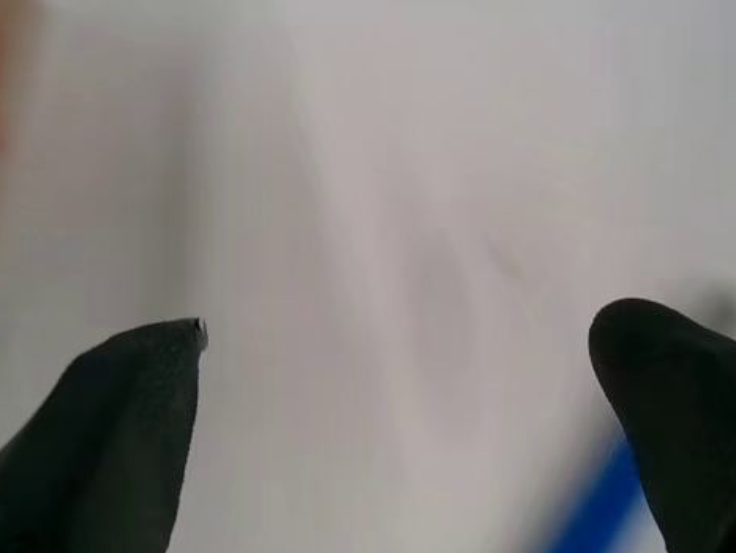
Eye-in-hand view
Input: Depth reading at the surface at [724, 280]?
Output: 19.6 cm.
Input: The surface at [417, 248] further away than the surface at [389, 406]?
Output: Yep.
Input: Report the point-to-point distance between the surface at [422, 321] and the surface at [389, 406].
Output: 3.1 cm.
Input: Guess how far the surface at [403, 411] is from the lens.
Output: 18.3 cm.
Input: Work out how far the surface at [417, 248] is from the surface at [375, 361].
Output: 4.5 cm.
Input: How far is it from the surface at [724, 280] over to the surface at [403, 411]?
Output: 11.2 cm.
Input: Along the viewing direction, how far away is the surface at [375, 361]?
Output: 19.3 cm.
